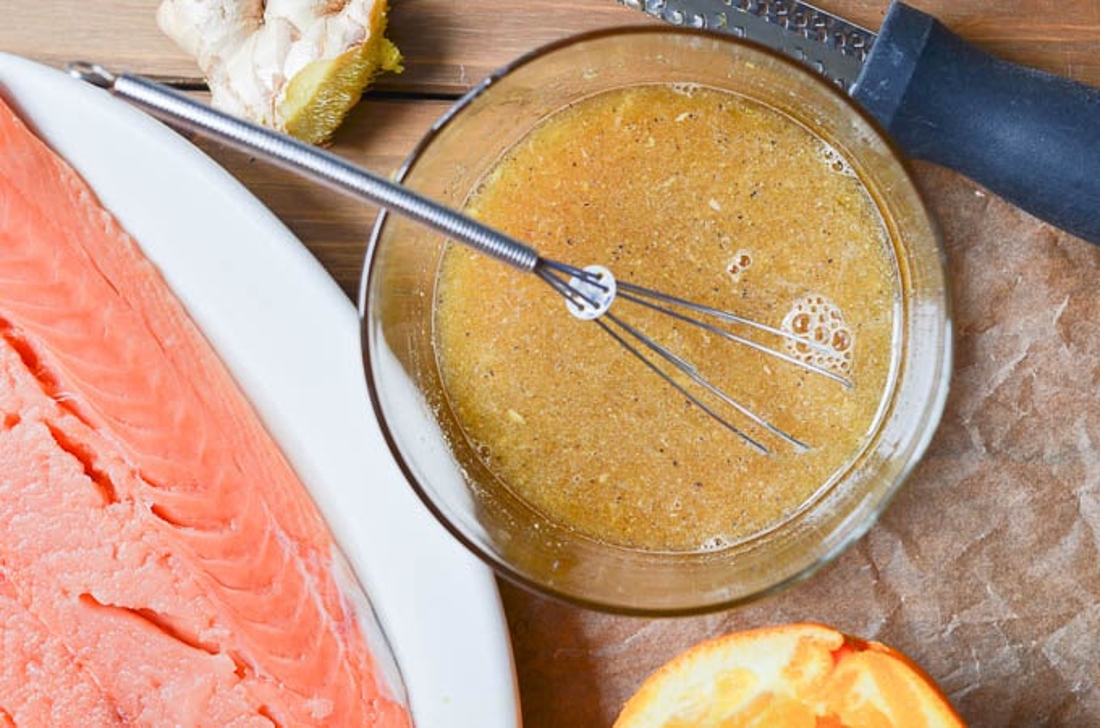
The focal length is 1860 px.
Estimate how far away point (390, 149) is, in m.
0.46
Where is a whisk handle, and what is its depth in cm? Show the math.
Pixel: (304, 162)
Endpoints: (71, 65), (537, 259)
Span in the image = sqrt((537 - 71)^2 + (259 - 65)^2) = 505 px
Real span: about 9.9 cm
Depth = focal length * real span / span in the image = 1860 * 9.9 / 505 = 36.5 cm
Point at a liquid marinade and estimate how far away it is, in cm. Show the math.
Pixel: (694, 246)
Endpoints: (558, 521), (778, 114)
Span in the image = sqrt((778 - 558)^2 + (521 - 114)^2) = 463 px
Real span: about 10.7 cm
Depth = focal length * real span / span in the image = 1860 * 10.7 / 463 = 43.0 cm
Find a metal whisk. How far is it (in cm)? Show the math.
Pixel: (489, 243)
Endpoints: (81, 62), (845, 385)
Span in the image = sqrt((845 - 81)^2 + (385 - 62)^2) = 829 px
Real span: about 16.5 cm
Depth = focal length * real span / span in the image = 1860 * 16.5 / 829 = 37.0 cm
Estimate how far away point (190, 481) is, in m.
0.45
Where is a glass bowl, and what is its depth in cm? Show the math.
Pixel: (510, 513)
Endpoints: (534, 52), (743, 601)
Span in the image = sqrt((743 - 534)^2 + (601 - 52)^2) = 587 px
Real span: about 13.5 cm
Depth = focal length * real span / span in the image = 1860 * 13.5 / 587 = 42.8 cm
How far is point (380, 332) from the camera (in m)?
0.43
